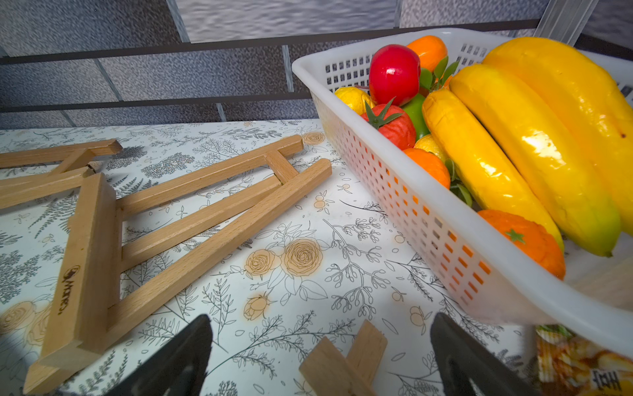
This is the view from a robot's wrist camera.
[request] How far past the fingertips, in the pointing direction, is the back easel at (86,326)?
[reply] 31 mm from the fingertips.
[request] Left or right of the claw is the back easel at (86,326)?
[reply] The answer is left.
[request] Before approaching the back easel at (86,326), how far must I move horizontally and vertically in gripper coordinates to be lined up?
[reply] The gripper should go 153 mm left and 45 mm down.
